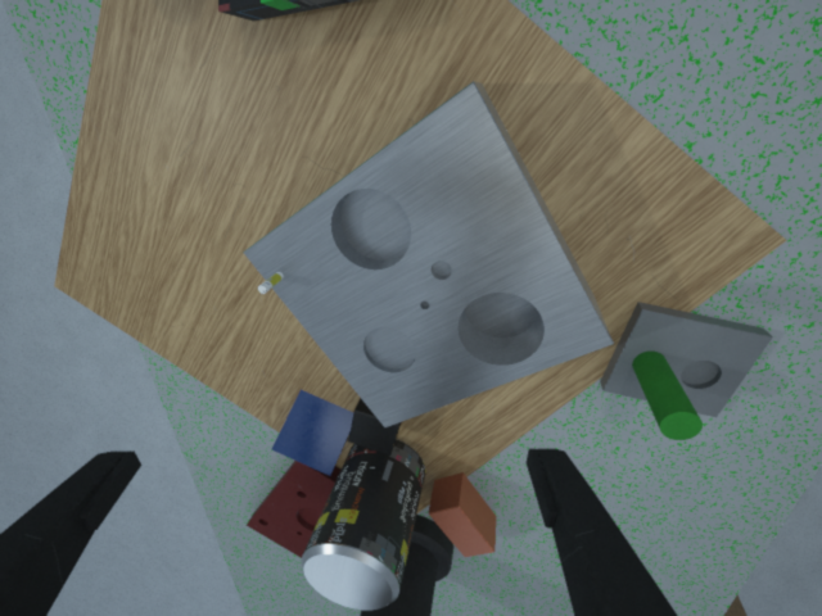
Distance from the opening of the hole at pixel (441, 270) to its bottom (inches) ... 0.2
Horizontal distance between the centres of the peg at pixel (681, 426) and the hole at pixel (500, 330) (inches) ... 4.2
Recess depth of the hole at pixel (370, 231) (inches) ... 0.6
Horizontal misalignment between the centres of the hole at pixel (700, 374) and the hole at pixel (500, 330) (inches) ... 5.5
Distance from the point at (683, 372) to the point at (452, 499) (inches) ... 8.0
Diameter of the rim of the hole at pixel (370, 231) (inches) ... 1.7
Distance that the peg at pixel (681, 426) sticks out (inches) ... 2.3
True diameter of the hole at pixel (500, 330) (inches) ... 1.8
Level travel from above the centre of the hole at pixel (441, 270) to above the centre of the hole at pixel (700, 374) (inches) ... 7.2
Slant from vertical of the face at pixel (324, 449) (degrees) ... 45
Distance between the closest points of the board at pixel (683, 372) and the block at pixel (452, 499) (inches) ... 5.9
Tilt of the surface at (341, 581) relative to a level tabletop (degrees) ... 0
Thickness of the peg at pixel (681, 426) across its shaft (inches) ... 0.8
